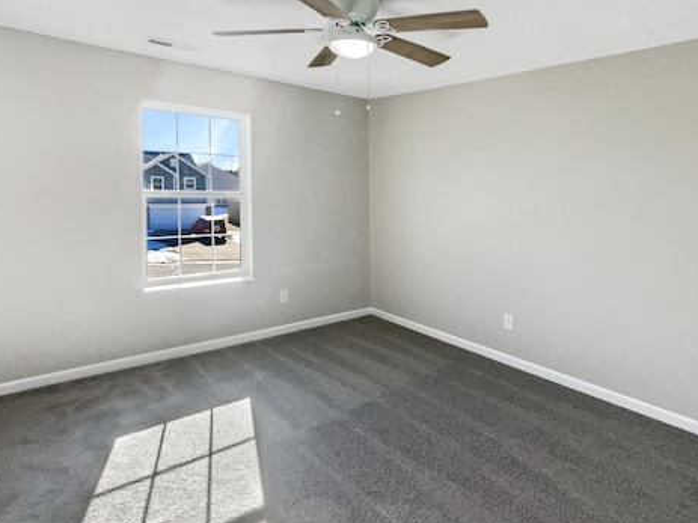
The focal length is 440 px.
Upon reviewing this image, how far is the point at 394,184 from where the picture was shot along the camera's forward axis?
186 inches

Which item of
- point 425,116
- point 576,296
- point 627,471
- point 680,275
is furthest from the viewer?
point 425,116

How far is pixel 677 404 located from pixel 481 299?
1.61 m

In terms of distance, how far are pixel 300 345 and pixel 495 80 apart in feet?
9.52

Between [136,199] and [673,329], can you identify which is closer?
[673,329]

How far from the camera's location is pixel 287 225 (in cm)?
440

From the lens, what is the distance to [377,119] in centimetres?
485

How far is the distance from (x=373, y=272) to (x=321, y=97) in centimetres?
199

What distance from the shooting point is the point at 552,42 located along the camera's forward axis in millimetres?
2840

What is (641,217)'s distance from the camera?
9.48 ft

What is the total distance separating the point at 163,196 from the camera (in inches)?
148

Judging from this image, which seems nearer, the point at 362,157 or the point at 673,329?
the point at 673,329

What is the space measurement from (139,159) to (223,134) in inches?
32.9

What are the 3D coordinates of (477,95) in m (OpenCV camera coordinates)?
(1.12, -1.44, 3.84)

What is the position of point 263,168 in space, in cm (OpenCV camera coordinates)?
(-82, -89, 419)

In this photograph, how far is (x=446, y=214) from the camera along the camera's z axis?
4209 millimetres

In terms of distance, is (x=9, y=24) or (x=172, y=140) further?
(x=172, y=140)

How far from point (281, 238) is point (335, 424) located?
7.00 feet

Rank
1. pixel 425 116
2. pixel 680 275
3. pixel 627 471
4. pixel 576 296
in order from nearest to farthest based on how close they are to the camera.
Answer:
pixel 627 471, pixel 680 275, pixel 576 296, pixel 425 116

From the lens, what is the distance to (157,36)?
119 inches

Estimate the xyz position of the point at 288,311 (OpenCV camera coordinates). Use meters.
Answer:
(-0.62, 0.52, 4.51)

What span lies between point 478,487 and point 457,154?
9.44 ft

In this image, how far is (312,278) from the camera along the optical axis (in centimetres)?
465
